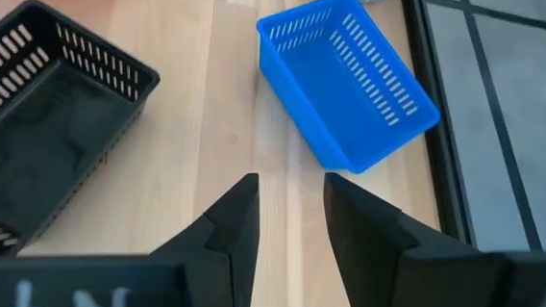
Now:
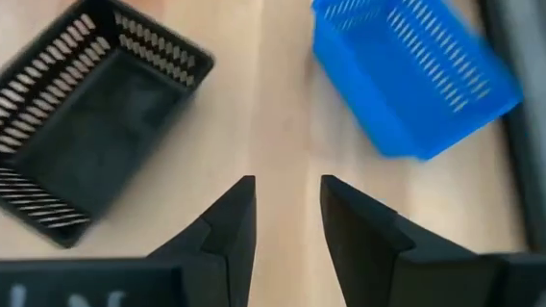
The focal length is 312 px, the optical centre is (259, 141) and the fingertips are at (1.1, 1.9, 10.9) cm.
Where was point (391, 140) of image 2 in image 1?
[329, 155]
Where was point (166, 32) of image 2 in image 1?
[109, 46]
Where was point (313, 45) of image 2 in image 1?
[260, 64]
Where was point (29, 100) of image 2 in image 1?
out of view
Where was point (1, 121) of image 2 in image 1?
out of view
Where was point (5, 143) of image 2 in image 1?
out of view
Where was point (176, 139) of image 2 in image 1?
[121, 152]
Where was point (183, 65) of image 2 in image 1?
[126, 80]
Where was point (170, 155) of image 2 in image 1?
[115, 169]
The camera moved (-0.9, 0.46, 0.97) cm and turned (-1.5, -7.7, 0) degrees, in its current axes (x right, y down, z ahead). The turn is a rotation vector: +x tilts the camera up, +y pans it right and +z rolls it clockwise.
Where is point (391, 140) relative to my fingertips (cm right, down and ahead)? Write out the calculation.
Match in image 1: (329, 155)
Lens distortion: small
Without the rotation = (329, 155) rotated by (1.5, 7.7, 0) degrees = (375, 147)
Shift in x = 375 - 391 = -16 px
Pixels from centre = 375 - 259 = 116 px
Depth = (focal length · move right - pixels from centre · move ahead) / shift = (312 · (-0.9) - 116 · 0.97) / (-16) = (-280.8 - 112.52) / (-16) = -393.32 / (-16) = 24.6 cm
Right of the camera = (x - centre x) · depth / focal length = (391 - 259) · 24.6 / 312 = 10.4 cm
Down from the camera = (y - centre y) · depth / focal length = (140 - 141) · 24.6 / 312 = -0.1 cm
From the fingertips = (right, down, depth) - fingertips = (10.4, -0.1, 24.6) - (1.1, 1.9, 10.9) = (9.3, -2.0, 13.7) cm
Between the fingers? no
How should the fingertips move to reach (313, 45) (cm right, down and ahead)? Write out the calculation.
Match in image 1: (260, 64)
Lens distortion: small
Without the rotation = (260, 64) rotated by (1.5, 7.7, 0) degrees = (302, 54)
Shift in x = 302 - 313 = -11 px
Pixels from centre = 302 - 259 = 43 px
Depth = (focal length · move right - pixels from centre · move ahead) / shift = (312 · (-0.9) - 43 · 0.97) / (-11) = (-280.8 - 41.71) / (-11) = -322.51 / (-11) = 29.3 cm
Right of the camera = (x - centre x) · depth / focal length = (313 - 259) · 29.3 / 312 = 5.1 cm
Down from the camera = (y - centre y) · depth / focal length = (45 - 141) · 29.3 / 312 = -9.0 cm
From the fingertips = (right, down, depth) - fingertips = (5.1, -9.0, 29.3) - (1.1, 1.9, 10.9) = (4.0, -10.9, 18.4) cm
Between the fingers? no
